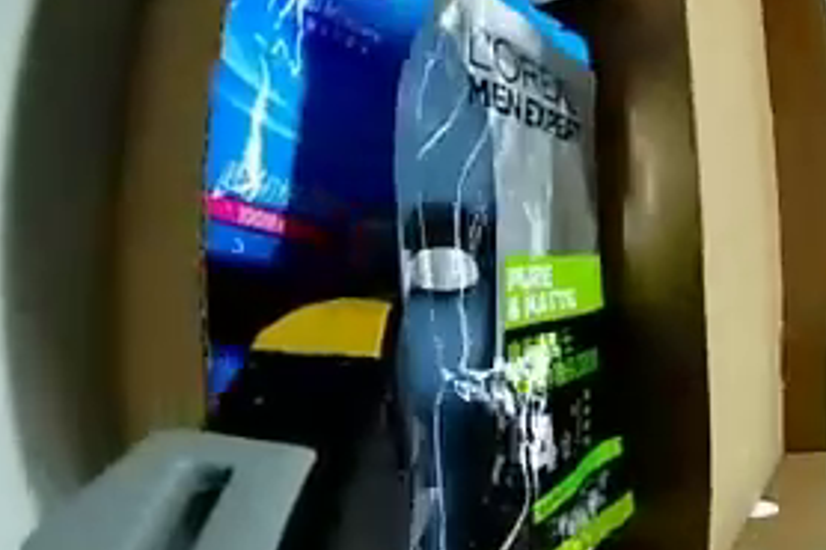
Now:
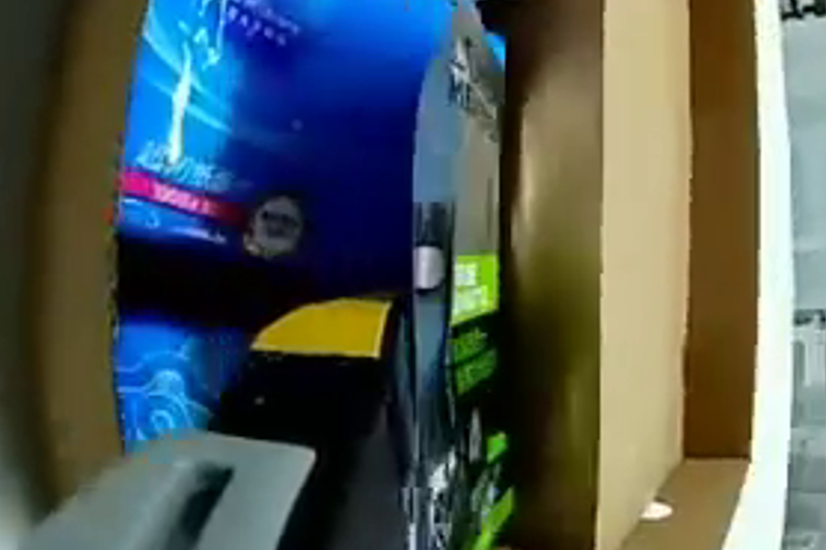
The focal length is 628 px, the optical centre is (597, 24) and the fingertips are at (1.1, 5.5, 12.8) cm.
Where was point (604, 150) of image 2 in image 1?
[696, 144]
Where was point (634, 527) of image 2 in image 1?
[743, 527]
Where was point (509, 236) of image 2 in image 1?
[610, 237]
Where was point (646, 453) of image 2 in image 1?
[754, 451]
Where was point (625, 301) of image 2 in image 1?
[725, 297]
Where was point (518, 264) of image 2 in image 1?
[621, 265]
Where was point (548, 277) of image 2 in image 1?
[648, 277]
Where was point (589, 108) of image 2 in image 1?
[675, 102]
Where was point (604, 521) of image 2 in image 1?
[717, 524]
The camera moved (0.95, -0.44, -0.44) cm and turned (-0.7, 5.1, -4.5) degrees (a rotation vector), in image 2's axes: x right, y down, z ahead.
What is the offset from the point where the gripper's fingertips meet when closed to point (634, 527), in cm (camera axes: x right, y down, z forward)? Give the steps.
Same point in image 1: (743, 527)
Lens distortion: too large to triangulate
Depth ≈ 19.9 cm
Right of the camera ≈ 1.5 cm
Down from the camera ≈ 21.0 cm
From the fingertips = (right, down, depth) − fingertips = (1.5, 21.0, 19.9) − (1.1, 5.5, 12.8) = (0.4, 15.5, 7.1) cm
Would closing now pinch that exact spot? no
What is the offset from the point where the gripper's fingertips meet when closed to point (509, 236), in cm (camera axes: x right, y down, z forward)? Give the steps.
Same point in image 1: (610, 237)
Lens distortion: too large to triangulate
Depth ≈ 20.5 cm
Right of the camera ≈ -3.0 cm
Down from the camera ≈ 7.3 cm
From the fingertips = (right, down, depth) − fingertips = (-3.0, 7.3, 20.5) − (1.1, 5.5, 12.8) = (-4.1, 1.8, 7.7) cm
Would closing now pinch that exact spot? no
